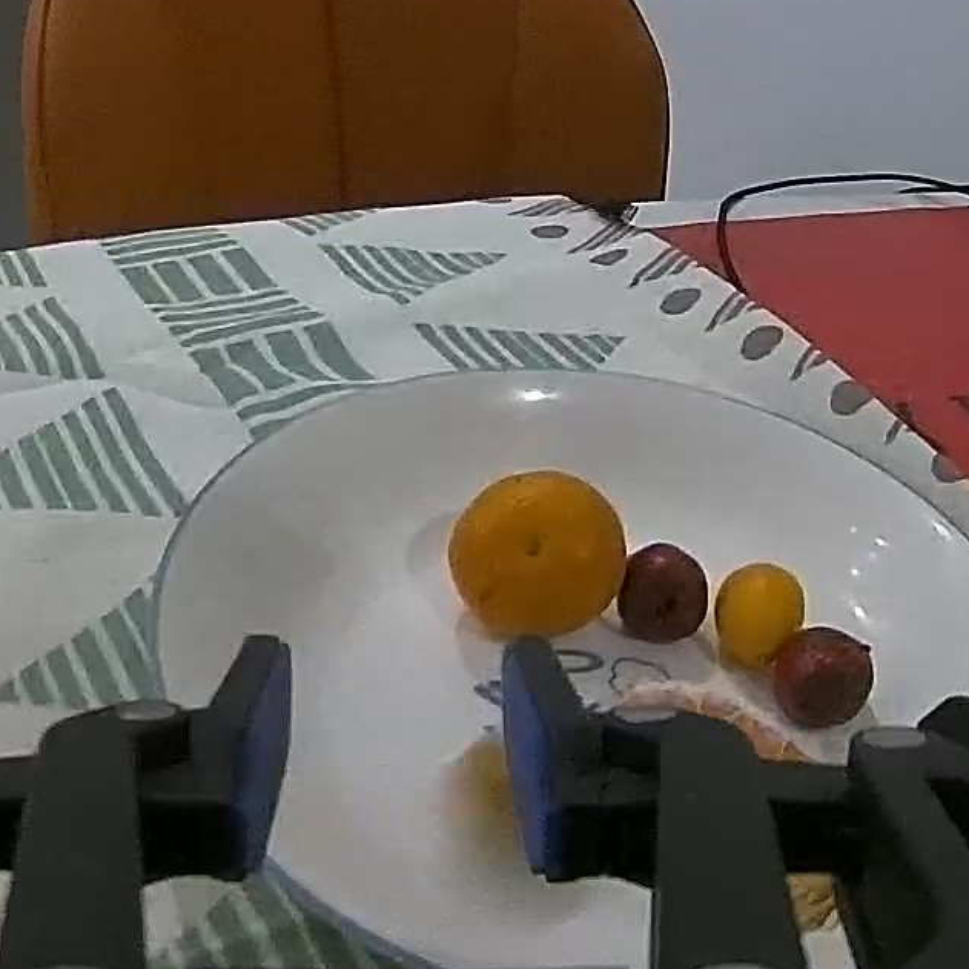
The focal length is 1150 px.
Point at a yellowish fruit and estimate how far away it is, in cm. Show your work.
Position in the image: (538, 547)
Edges: (447, 556), (625, 550)
Span in pixels = √((625 - 447)² + (556 - 550)²) = 178 px
Physical span ≈ 4.4 cm
Distance = focal length × physical span / span in pixels = 1150 × 4.4 / 178 = 28.4 cm
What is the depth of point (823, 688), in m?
0.26
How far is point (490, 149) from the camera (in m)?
0.83
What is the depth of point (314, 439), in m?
0.30
